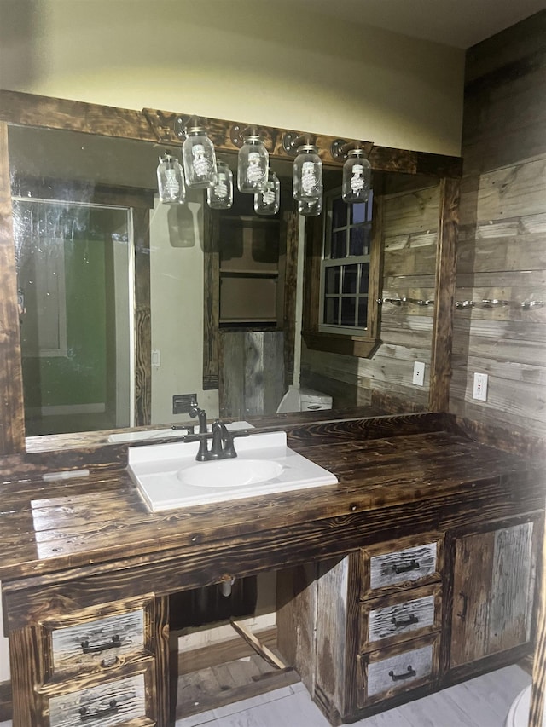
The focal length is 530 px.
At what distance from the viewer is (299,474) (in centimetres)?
163

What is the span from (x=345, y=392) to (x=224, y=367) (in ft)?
1.76

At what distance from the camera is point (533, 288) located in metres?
1.89

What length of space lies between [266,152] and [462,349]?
112 cm

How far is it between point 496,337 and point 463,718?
1322mm

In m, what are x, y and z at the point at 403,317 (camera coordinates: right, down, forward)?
(0.55, -0.19, 2.23)

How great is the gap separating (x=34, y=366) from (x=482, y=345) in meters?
1.64

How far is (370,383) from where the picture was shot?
219 cm

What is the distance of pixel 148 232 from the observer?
1737 mm

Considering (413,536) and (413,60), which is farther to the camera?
(413,60)

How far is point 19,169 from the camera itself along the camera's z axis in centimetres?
154

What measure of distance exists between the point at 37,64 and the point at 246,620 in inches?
79.8

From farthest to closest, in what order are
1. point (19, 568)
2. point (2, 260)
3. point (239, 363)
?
point (239, 363)
point (2, 260)
point (19, 568)

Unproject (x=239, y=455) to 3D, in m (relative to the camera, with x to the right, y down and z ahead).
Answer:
(-0.12, 0.32, 1.82)

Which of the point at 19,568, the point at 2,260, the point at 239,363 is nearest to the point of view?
the point at 19,568

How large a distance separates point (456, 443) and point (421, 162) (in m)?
1.12

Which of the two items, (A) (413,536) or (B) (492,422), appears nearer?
(A) (413,536)

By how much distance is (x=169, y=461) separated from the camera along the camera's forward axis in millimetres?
1750

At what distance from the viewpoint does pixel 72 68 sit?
5.10 feet

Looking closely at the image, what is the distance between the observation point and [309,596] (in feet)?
5.93

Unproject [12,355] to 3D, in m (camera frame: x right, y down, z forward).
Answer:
(-0.78, -0.02, 1.57)

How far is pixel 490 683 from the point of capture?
6.12ft

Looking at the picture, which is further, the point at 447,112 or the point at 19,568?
the point at 447,112
